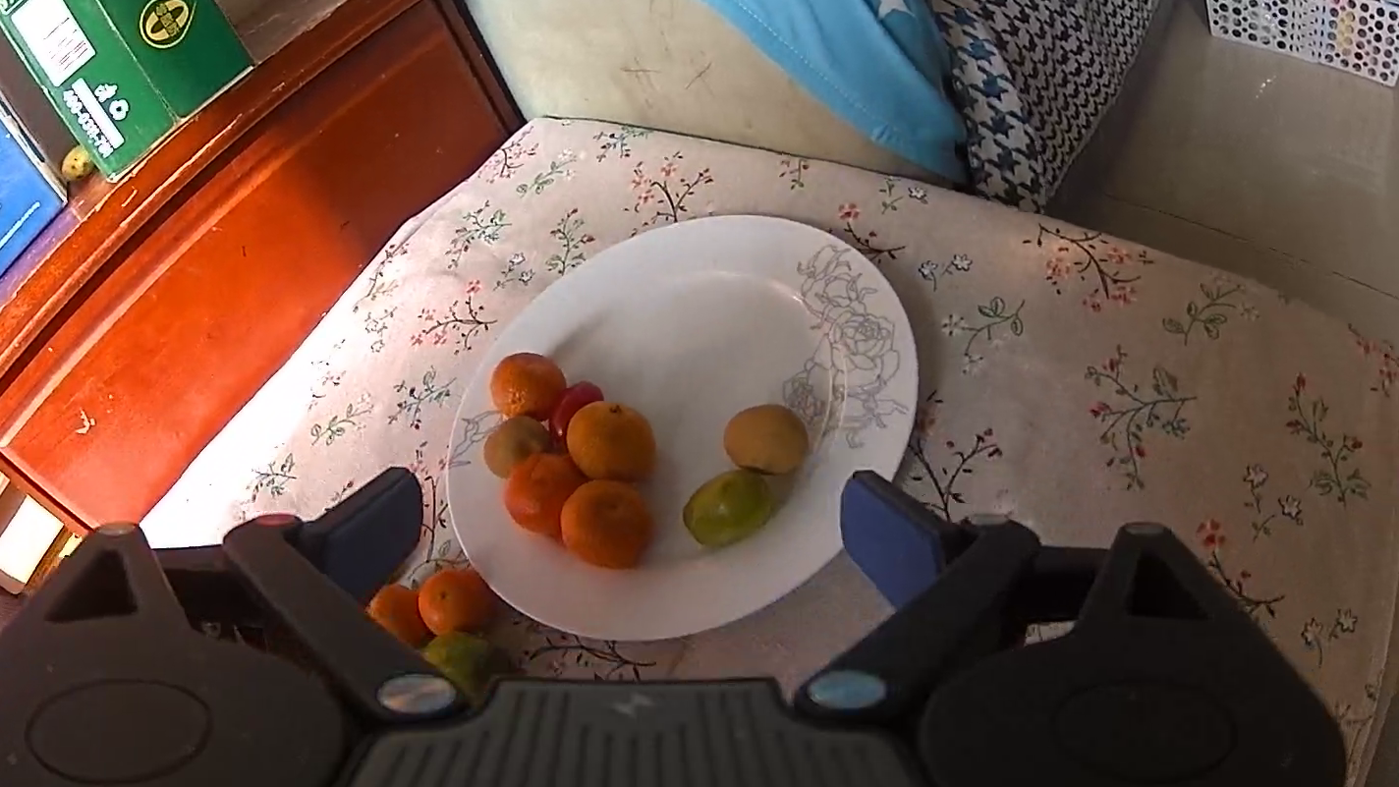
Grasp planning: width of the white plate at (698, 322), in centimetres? 20 centimetres
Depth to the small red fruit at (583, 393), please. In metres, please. 0.30 metres
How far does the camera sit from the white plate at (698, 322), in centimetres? 33 centimetres
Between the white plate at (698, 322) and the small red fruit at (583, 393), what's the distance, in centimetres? 6 centimetres
